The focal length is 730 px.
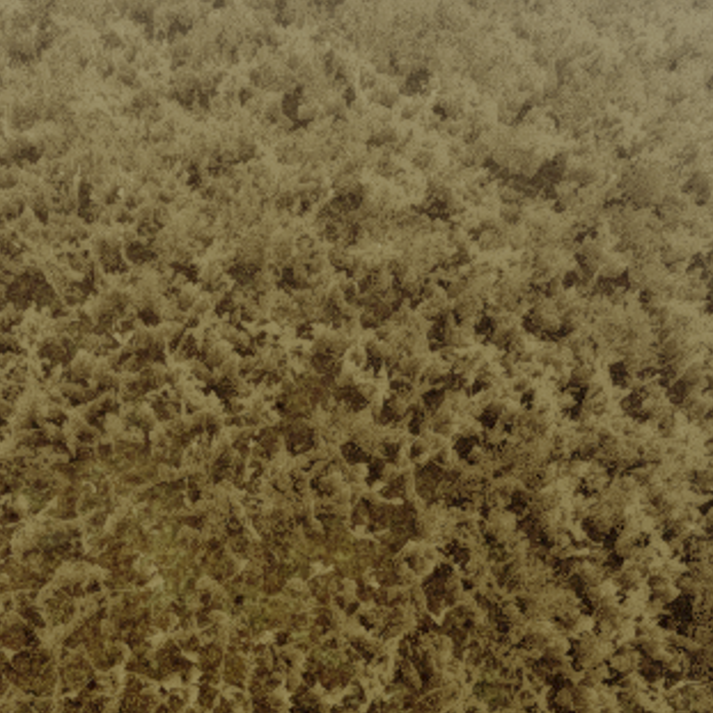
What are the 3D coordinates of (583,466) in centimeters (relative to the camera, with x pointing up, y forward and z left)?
(-92, 640, -194)

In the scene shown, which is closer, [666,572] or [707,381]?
[666,572]

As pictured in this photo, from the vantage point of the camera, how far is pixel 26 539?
206 inches

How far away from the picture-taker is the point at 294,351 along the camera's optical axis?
251 inches

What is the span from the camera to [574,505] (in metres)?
6.20

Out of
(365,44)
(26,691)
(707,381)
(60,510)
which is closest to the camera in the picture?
(26,691)

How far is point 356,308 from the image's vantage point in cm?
687

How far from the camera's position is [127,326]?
625cm

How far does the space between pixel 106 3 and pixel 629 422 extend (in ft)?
21.9

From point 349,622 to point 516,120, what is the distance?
19.3 ft

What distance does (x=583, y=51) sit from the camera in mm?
8769

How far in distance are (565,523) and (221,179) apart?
4265 millimetres

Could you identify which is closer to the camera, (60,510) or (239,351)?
(60,510)

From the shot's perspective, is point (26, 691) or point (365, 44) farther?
point (365, 44)

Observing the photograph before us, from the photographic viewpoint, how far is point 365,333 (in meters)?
6.35

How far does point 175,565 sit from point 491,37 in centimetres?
642

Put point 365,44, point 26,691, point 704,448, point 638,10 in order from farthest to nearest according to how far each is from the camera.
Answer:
point 638,10 → point 365,44 → point 704,448 → point 26,691

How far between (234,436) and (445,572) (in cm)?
201

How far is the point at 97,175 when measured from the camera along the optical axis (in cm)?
649

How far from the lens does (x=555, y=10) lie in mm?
9135

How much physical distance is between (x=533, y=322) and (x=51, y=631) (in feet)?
16.1

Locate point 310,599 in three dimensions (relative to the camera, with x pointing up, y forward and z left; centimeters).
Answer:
(-178, 559, 34)

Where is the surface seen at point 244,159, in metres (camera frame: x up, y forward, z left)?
(2.02, 7.28, 1.14)
